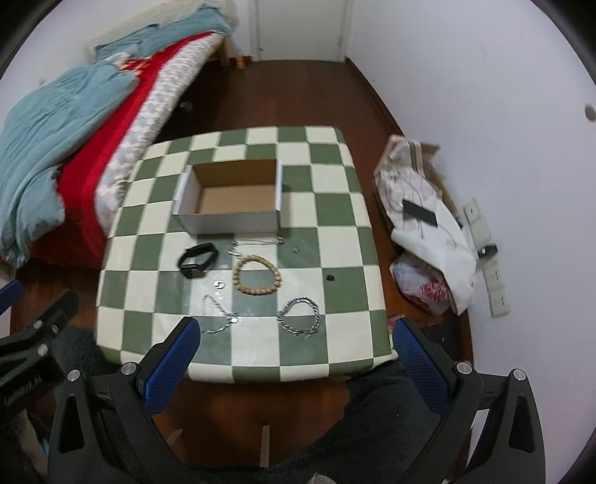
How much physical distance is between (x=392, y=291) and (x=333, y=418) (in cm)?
52.1

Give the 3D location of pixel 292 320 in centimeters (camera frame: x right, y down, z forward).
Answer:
(-0.6, 10.7, 35.3)

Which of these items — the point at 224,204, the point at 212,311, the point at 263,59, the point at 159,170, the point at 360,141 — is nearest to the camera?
the point at 212,311

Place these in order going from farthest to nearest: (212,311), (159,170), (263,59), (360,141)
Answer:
(263,59) > (360,141) > (159,170) > (212,311)

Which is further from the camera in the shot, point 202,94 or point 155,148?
point 202,94

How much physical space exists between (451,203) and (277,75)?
1.68 m

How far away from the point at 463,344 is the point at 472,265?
0.37 meters

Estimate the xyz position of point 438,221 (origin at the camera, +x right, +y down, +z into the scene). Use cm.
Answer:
(52.6, -11.8, 73.2)

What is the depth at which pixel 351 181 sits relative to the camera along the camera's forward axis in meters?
0.47

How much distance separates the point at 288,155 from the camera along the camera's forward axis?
493 millimetres

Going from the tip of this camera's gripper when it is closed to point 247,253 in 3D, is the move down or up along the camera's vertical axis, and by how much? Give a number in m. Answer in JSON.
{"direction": "up", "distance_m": 0.036}

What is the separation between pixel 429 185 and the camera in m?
0.81

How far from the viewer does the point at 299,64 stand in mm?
1630

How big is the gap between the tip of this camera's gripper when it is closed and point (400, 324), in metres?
0.06

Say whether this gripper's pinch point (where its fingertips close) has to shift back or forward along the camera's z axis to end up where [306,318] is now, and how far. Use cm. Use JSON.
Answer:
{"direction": "forward", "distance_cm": 22.6}

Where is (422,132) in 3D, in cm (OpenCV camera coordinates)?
(63.9, -61.5, 92.4)

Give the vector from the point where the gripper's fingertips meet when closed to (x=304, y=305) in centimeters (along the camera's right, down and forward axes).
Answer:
(1.2, 4.7, 23.5)

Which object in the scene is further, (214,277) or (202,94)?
(202,94)

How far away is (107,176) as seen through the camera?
441mm

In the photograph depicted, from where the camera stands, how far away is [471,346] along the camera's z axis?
0.66m

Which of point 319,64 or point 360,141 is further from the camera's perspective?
point 319,64

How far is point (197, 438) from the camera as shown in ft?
1.86

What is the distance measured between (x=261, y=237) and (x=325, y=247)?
11.6 centimetres

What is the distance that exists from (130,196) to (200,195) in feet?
0.67

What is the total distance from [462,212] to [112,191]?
118.5 centimetres

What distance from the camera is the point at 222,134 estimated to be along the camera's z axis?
52.2cm

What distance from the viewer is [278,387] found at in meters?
0.68
